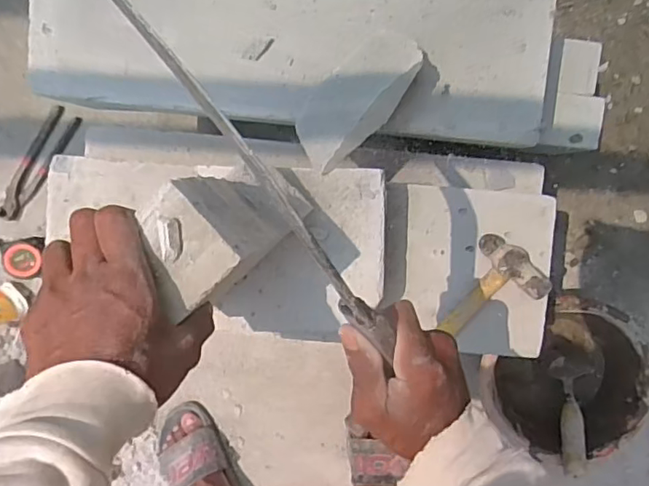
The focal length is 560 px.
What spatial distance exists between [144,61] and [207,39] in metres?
0.08

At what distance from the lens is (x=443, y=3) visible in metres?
0.63

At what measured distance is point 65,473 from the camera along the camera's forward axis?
29.3 cm

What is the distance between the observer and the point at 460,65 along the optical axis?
635 mm

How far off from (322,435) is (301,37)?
726mm

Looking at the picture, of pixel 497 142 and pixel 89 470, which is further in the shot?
pixel 497 142

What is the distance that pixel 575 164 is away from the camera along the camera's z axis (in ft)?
3.25

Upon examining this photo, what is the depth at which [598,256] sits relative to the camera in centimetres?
98.1

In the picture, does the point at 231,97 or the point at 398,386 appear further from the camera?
the point at 231,97

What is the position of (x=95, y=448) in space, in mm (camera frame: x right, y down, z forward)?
(-120, 109, 306)

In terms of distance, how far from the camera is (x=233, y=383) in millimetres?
1064

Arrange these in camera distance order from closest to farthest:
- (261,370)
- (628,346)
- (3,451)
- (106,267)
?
(3,451), (106,267), (628,346), (261,370)

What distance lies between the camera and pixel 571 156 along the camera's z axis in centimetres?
99.0

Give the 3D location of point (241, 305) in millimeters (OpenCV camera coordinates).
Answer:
(-87, 66, 601)

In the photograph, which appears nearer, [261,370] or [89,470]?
[89,470]

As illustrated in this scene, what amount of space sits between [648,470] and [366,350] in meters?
0.93

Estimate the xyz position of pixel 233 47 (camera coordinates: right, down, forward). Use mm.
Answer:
(-104, -225, 655)

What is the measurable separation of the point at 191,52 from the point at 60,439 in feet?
1.57

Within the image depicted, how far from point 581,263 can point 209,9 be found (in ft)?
2.47

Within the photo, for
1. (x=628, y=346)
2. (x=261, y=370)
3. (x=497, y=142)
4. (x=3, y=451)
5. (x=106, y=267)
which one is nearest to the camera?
(x=3, y=451)

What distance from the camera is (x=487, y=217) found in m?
0.66

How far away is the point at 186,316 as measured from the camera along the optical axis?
40.0 cm

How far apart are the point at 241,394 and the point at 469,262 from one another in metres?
0.59
